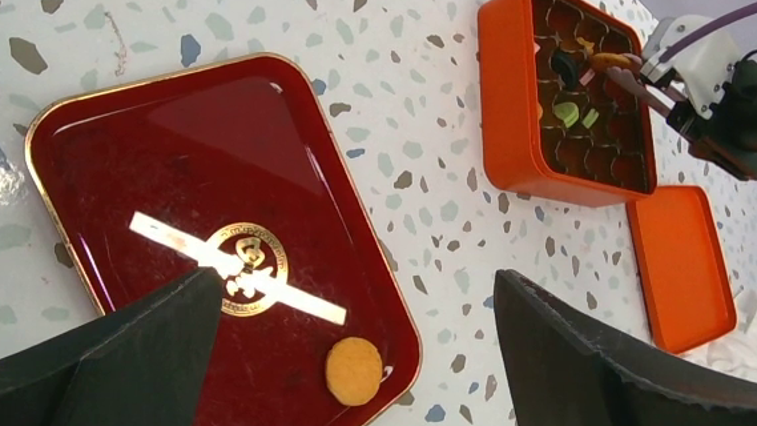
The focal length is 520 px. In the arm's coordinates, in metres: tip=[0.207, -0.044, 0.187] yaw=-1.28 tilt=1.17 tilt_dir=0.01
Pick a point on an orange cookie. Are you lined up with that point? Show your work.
Orange cookie: pixel (354, 362)
Spot straight below the gripper: (189, 298)
Gap right in the picture ≈ 0.106 m
Gap up in the picture ≈ -0.038 m
Picture right, in the arm's axes = (cos(yaw), sin(yaw)) = (cos(-1.28), sin(-1.28)) = (0.287, -0.958)
Picture up, in the arm's axes = (-sin(yaw), cos(yaw)) = (0.958, 0.287)
Move = gap right * picture right + gap up * picture up = 0.106 * (0.287, -0.958) + (-0.038) * (0.958, 0.287) = (-0.006, -0.112) m
Goal = tip + move = (0.207, -0.044) + (-0.006, -0.112) = (0.201, -0.156) m
Length of the move = sqrt((-0.006)^2 + (-0.112)^2) = 0.112 m
Lined up (within 0.02 m)? 0.112 >= 0.02, so no
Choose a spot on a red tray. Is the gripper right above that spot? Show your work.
Red tray: pixel (221, 151)
Spot straight below the gripper: (189, 298)
Gap right in the picture ≈ 0.011 m
Gap up in the picture ≈ 0.090 m
Picture right, in the arm's axes = (cos(yaw), sin(yaw)) = (cos(-1.28), sin(-1.28)) = (0.287, -0.958)
Picture up, in the arm's axes = (-sin(yaw), cos(yaw)) = (0.958, 0.287)
Move = gap right * picture right + gap up * picture up = 0.011 * (0.287, -0.958) + 0.090 * (0.958, 0.287) = (0.089, 0.015) m
Goal = tip + move = (0.207, -0.044) + (0.089, 0.015) = (0.296, -0.029) m
Length of the move = sqrt(0.089^2 + 0.015^2) = 0.090 m
Lined up (within 0.02 m)? 0.090 >= 0.02, so no
